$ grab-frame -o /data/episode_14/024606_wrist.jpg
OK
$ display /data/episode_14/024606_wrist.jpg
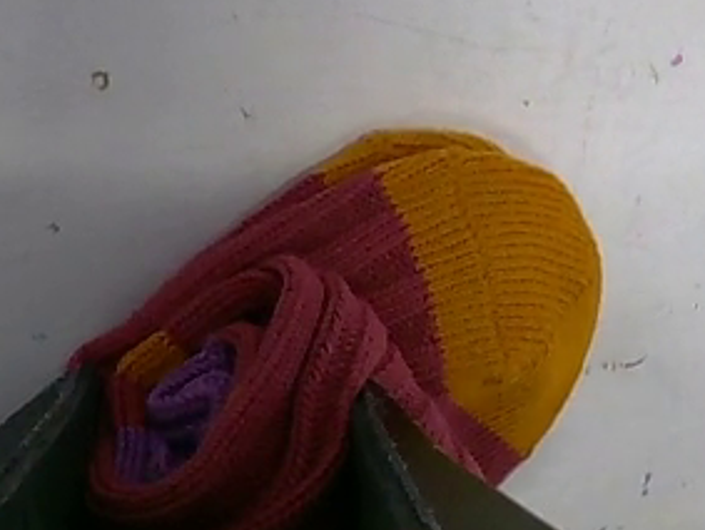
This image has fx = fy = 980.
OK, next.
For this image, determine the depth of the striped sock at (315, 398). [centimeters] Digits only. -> 13.5
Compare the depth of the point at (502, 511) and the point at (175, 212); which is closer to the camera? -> point at (502, 511)
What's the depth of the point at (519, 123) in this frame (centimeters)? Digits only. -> 18.6
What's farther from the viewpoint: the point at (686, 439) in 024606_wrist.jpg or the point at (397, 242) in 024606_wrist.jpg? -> point at (686, 439) in 024606_wrist.jpg
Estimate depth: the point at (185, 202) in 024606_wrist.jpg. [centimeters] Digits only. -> 15.2
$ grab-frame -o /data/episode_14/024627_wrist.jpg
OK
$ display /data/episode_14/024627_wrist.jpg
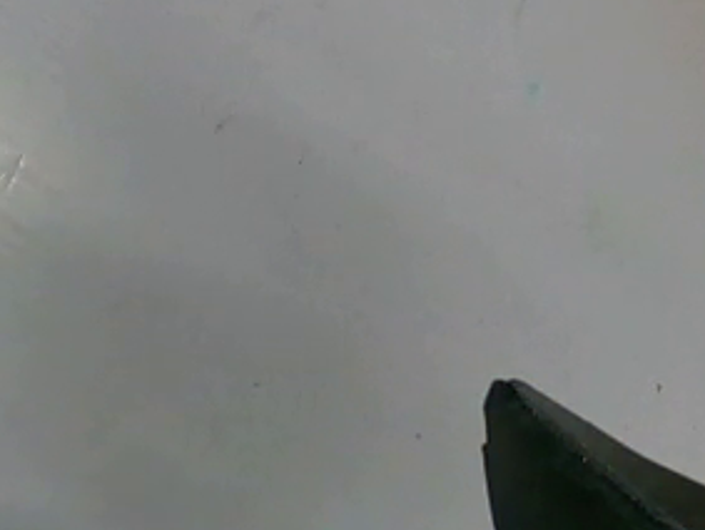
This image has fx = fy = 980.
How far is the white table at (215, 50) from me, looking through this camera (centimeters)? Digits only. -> 32.4
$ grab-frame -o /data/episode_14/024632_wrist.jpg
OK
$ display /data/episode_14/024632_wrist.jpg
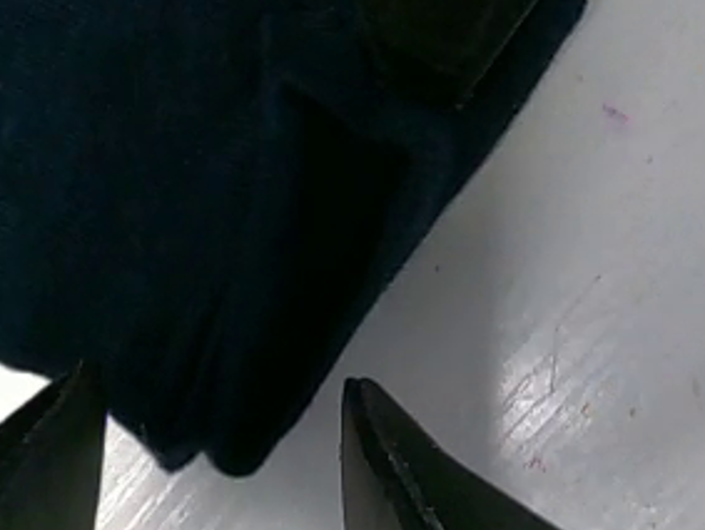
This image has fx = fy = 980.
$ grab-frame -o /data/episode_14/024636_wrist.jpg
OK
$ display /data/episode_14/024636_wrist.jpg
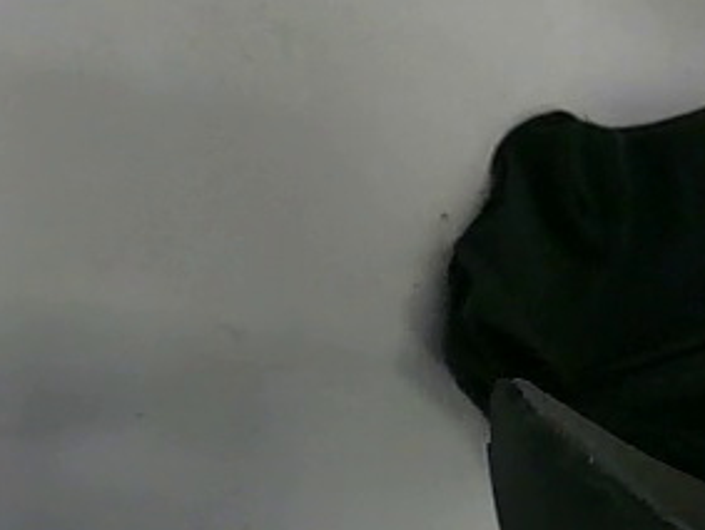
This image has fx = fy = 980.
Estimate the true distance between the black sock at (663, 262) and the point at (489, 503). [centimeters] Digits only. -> 10.1
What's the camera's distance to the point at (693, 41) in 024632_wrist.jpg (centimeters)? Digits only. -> 15.6
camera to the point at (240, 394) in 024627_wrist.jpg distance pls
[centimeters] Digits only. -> 32.1
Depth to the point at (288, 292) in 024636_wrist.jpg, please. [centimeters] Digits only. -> 27.9
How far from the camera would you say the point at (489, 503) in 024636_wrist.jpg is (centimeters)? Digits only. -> 31.4
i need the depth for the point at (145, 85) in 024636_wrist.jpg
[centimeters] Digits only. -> 25.8
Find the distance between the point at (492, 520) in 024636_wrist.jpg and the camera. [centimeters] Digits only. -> 31.5
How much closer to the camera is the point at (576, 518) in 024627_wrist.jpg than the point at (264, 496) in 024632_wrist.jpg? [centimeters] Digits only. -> 5.9
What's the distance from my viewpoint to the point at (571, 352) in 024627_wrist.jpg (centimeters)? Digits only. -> 38.3
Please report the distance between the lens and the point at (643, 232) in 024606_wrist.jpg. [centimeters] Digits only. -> 21.5
